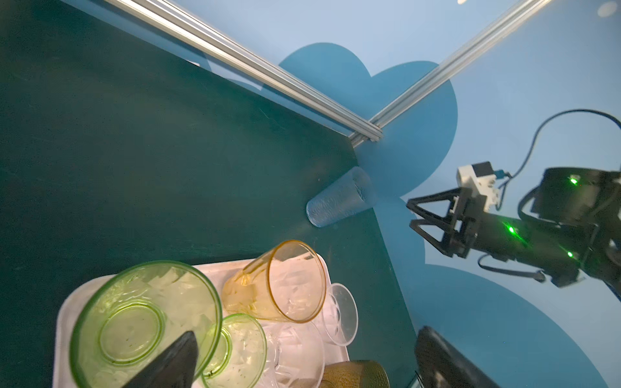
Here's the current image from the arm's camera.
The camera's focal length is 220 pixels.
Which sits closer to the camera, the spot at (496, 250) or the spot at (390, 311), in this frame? spot at (496, 250)
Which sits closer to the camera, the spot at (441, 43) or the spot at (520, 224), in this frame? spot at (520, 224)
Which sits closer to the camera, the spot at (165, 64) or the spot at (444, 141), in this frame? spot at (165, 64)
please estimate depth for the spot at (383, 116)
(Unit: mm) 697
